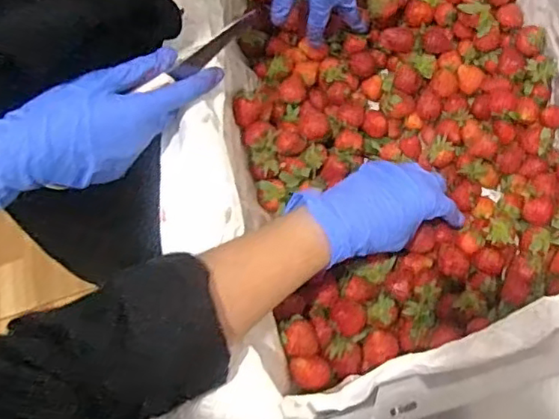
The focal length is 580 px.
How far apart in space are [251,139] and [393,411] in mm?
266

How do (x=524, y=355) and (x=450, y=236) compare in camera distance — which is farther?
(x=450, y=236)

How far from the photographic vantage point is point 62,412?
0.358 meters

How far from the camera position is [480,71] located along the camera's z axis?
0.543m

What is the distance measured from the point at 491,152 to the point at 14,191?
1.204ft

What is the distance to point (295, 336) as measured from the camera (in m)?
0.484

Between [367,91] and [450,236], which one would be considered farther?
[367,91]

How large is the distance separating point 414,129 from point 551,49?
0.518 ft

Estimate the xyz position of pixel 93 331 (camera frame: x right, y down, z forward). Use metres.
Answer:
(-0.091, 0.059, 0.356)

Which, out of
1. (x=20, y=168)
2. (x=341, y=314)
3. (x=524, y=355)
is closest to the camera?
(x=524, y=355)

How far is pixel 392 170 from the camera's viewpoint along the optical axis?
0.445 meters

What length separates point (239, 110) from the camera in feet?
1.758

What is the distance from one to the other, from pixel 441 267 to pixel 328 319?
105mm

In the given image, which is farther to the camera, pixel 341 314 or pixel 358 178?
pixel 341 314

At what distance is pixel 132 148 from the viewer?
1.437 feet

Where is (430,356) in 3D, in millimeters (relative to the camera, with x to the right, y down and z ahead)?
(102, 95, 391)

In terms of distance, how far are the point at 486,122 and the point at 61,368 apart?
14.90 inches

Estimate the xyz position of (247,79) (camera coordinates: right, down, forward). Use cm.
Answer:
(-2.9, -12.8, 57.6)

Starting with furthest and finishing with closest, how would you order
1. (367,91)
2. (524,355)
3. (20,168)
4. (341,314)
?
(367,91) > (341,314) > (20,168) > (524,355)

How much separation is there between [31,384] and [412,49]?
1.309 ft

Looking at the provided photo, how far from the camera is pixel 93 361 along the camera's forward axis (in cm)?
35.9

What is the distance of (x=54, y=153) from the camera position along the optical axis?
414mm

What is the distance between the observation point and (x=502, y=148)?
518 mm
